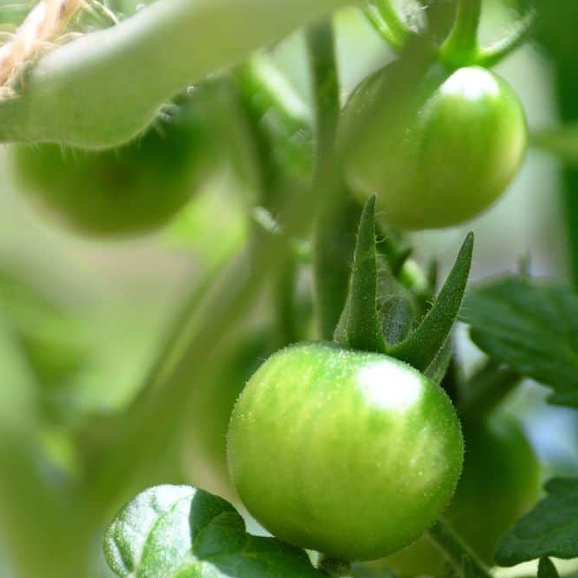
> How much is the width of the tomato calyx at (368, 309)? [centimeters]
1.9cm
> How much is the width of the young tomato fruit at (343, 449)? [centimeters]
2.6cm
